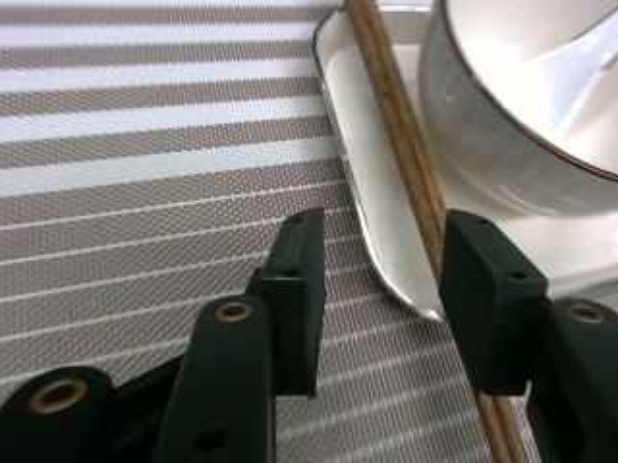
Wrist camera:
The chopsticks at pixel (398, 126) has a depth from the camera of 17.9 cm.
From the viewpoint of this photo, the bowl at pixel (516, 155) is 12.5 cm away.
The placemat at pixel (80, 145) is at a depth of 16.8 cm.
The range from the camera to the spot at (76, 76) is 17.9 cm.
